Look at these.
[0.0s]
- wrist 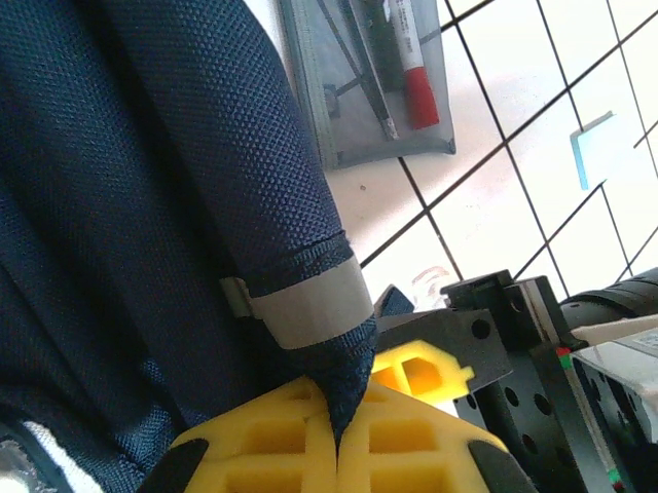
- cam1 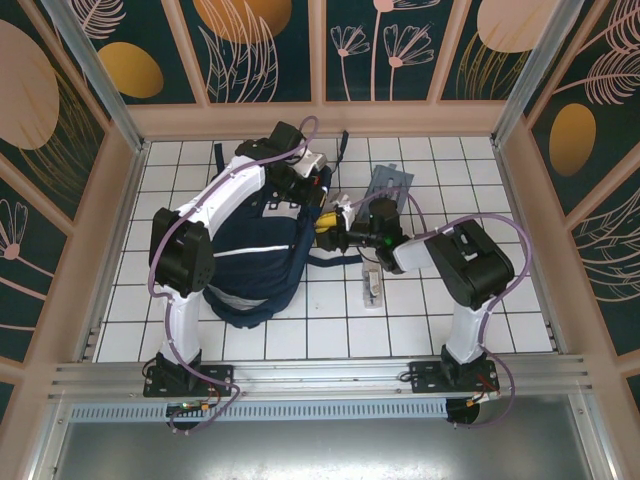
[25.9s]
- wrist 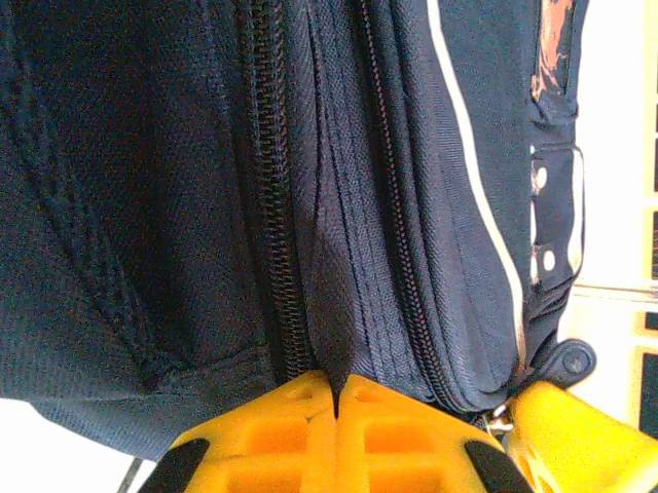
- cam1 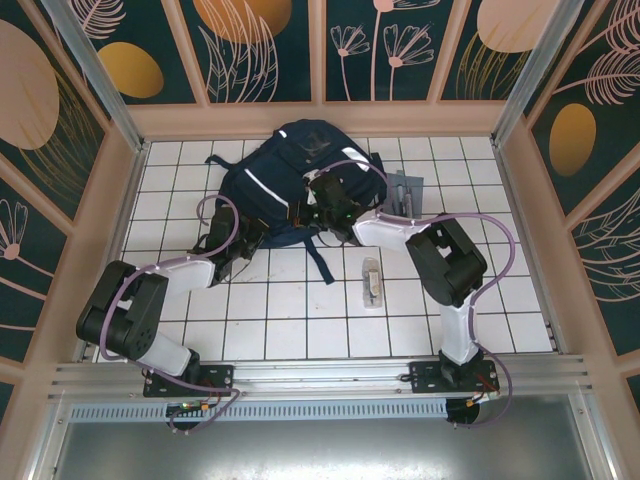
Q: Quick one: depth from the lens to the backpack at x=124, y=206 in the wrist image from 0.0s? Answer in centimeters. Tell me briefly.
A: Approximately 8.3 centimetres.
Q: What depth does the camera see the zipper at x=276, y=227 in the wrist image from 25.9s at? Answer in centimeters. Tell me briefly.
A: 8.6 centimetres.
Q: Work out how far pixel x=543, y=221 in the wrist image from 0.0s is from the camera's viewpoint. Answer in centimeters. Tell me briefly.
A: I'd say 35.4 centimetres.
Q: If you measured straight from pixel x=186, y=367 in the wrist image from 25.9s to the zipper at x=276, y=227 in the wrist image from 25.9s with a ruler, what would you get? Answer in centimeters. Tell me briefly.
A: About 3.7 centimetres, straight-line.
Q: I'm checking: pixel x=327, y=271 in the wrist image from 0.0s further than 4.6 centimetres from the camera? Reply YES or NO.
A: YES.
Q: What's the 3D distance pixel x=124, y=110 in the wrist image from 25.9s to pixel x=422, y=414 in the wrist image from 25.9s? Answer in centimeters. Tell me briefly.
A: Looks like 8.0 centimetres.
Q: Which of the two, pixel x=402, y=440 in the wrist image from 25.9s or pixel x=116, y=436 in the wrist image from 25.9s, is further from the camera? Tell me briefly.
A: Pixel x=116, y=436 in the wrist image from 25.9s sits farther back.
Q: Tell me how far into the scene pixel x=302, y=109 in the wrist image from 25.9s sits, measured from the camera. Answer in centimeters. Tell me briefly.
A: I'd say 7.9 centimetres.
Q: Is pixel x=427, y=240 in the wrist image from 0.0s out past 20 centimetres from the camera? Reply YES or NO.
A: YES.
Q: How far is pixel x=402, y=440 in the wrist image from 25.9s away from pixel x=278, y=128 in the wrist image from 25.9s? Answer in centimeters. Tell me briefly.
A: It comes to 6.2 centimetres.
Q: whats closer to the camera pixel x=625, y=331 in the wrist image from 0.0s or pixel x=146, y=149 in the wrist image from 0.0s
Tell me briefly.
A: Pixel x=146, y=149 in the wrist image from 0.0s, it seems.
